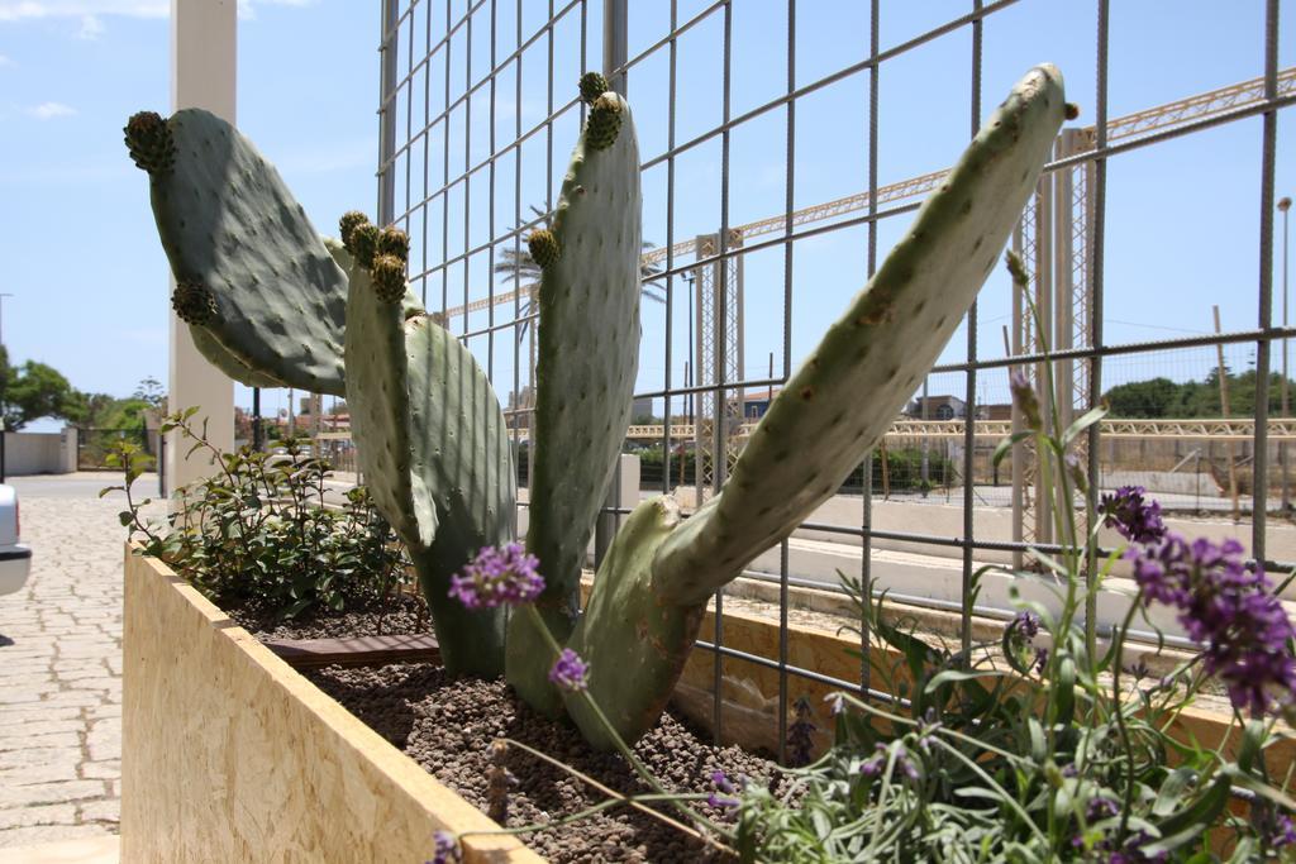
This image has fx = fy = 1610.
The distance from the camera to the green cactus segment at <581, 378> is 4.2 feet.
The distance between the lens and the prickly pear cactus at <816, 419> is 3.1 feet.
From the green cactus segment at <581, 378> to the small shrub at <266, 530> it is 2.3 feet.
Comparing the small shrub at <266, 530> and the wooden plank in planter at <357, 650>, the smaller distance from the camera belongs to the wooden plank in planter.
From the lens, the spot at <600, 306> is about 4.3 feet away.
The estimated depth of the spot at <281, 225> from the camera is 5.6 feet.
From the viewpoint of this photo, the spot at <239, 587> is 5.9 feet away.
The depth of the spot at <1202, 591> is 2.4 feet.
